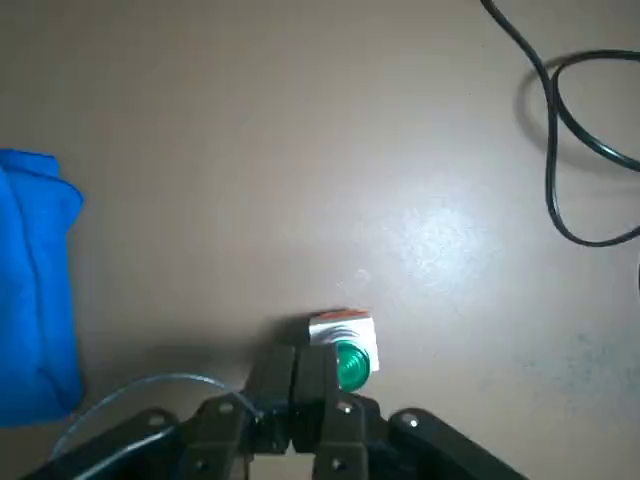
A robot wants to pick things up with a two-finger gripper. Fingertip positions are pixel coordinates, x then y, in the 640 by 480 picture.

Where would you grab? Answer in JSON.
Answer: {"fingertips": [[109, 372], [129, 412]]}

